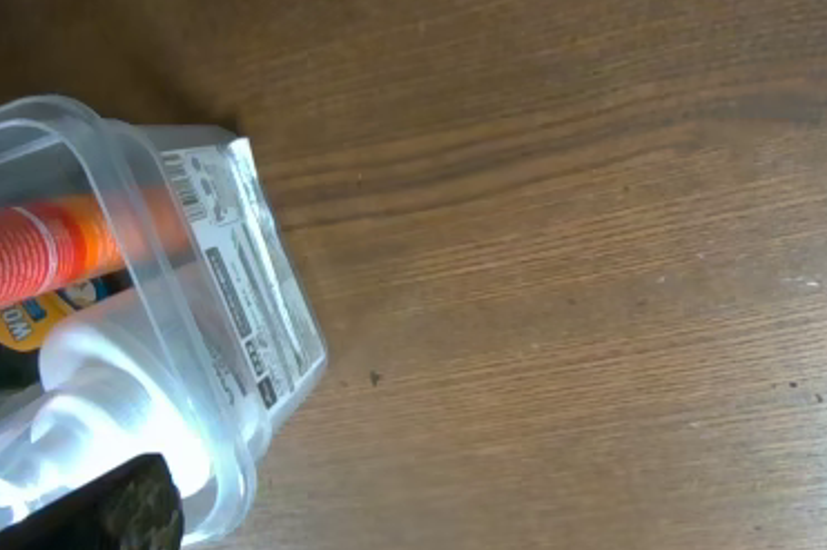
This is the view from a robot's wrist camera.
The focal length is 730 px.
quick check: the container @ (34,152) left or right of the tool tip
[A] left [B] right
A
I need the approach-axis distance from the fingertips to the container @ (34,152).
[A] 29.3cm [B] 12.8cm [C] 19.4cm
B
